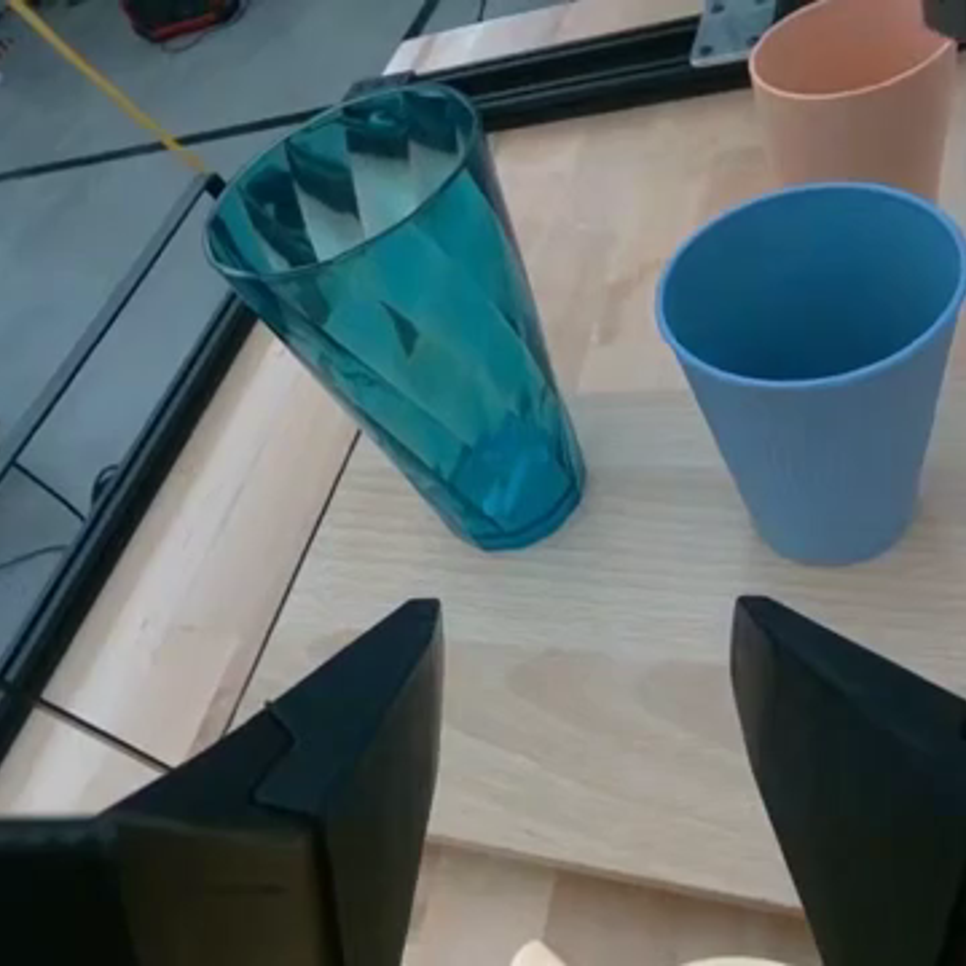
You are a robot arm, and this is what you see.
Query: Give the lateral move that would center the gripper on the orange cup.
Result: right 13.9 cm
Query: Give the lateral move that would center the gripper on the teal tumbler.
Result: left 4.1 cm
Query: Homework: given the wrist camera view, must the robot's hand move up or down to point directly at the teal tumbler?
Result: up
